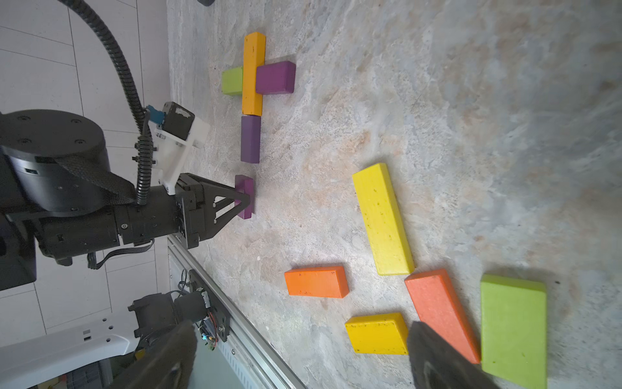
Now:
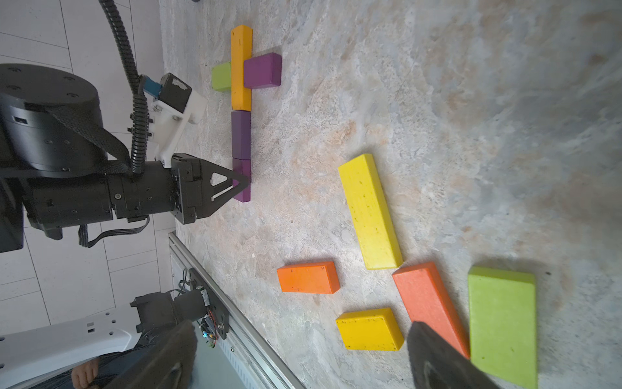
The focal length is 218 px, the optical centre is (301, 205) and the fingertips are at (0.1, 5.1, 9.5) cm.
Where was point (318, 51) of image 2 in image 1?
[333, 62]
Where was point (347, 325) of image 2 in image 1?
[356, 330]
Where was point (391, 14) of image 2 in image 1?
[409, 31]
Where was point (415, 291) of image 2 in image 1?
[427, 297]
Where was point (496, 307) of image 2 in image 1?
[507, 313]
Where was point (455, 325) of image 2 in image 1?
[466, 330]
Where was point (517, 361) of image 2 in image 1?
[527, 366]
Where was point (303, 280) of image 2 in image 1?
[311, 284]
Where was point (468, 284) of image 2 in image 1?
[480, 291]
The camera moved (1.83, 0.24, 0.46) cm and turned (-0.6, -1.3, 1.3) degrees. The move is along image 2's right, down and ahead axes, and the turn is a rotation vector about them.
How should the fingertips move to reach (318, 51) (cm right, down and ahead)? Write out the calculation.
Match in image 1: (333, 62)
Lens distortion: small
Without the rotation = (333, 62) rotated by (0.6, 1.3, -1.3) degrees = (335, 57)
Disparity in x = 335 - 318 = 17 px
Pixels from centre = 335 - 301 = 34 px
Depth = (focal length * move right - pixels from centre * move ahead) / disparity = (218 * 1.83 - 34 * 0.46) / 17 = (398.94 - 15.64) / 17 = 383.3 / 17 = 22.5 cm
Right of the camera ~ 1.7 cm
Down from the camera ~ -14.9 cm
Offset = (right, down, depth) - fingertips = (1.7, -14.9, 22.5) - (0.1, 5.1, 9.5) = (1.6, -20.0, 13.0) cm
Between the fingers? no
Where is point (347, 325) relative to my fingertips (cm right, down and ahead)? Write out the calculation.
Match in image 1: (356, 330)
Lens distortion: small
Without the rotation = (356, 330) rotated by (0.6, 1.3, -1.3) degrees = (364, 326)
Disparity in x = 364 - 347 = 17 px
Pixels from centre = 364 - 301 = 63 px
Depth = (focal length * move right - pixels from centre * move ahead) / disparity = (218 * 1.83 - 63 * 0.46) / 17 = (398.94 - 28.98) / 17 = 369.96 / 17 = 21.8 cm
Right of the camera ~ 4.6 cm
Down from the camera ~ 11.2 cm
Offset = (right, down, depth) - fingertips = (4.6, 11.2, 21.8) - (0.1, 5.1, 9.5) = (4.5, 6.1, 12.3) cm
Between the fingers? no
